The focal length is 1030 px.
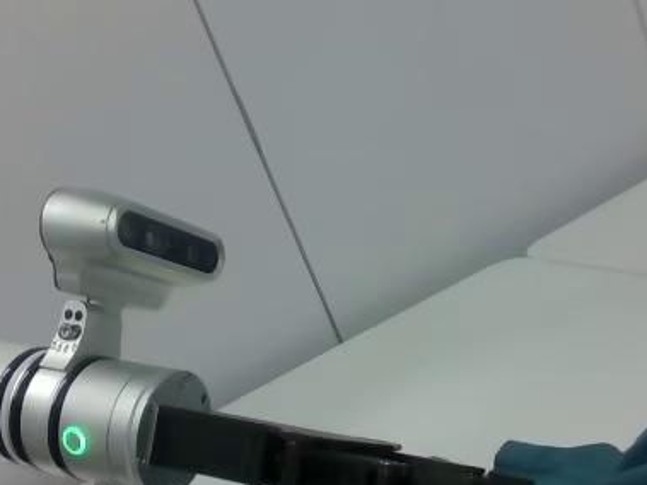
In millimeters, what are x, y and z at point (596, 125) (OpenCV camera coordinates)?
(258, -110, 997)

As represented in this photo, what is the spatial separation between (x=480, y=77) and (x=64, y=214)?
57.1 cm

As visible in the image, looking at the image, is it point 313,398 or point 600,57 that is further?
point 600,57

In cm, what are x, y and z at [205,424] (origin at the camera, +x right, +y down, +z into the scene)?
(-5.1, 7.8, 43.9)

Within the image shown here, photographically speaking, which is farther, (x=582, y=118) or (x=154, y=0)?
(x=582, y=118)

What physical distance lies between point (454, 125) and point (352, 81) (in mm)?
106

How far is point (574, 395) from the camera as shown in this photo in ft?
2.092

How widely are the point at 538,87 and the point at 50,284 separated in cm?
47.4

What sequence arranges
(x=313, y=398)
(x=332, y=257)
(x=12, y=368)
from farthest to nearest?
(x=332, y=257), (x=313, y=398), (x=12, y=368)

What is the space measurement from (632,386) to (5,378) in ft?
1.186

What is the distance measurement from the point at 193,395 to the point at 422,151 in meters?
0.518

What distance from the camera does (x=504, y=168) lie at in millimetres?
974

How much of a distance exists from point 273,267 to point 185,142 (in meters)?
0.136

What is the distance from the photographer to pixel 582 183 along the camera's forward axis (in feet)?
3.288

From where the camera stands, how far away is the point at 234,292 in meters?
0.913

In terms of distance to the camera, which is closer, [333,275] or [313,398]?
[313,398]

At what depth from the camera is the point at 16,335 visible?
84.7 cm

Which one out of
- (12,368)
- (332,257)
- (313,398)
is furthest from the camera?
(332,257)

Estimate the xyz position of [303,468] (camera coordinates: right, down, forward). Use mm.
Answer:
(-9, 96, 432)

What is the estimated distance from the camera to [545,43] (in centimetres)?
96.5

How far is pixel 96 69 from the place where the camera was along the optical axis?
840mm

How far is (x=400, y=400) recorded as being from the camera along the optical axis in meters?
0.738

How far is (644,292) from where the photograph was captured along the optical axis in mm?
742
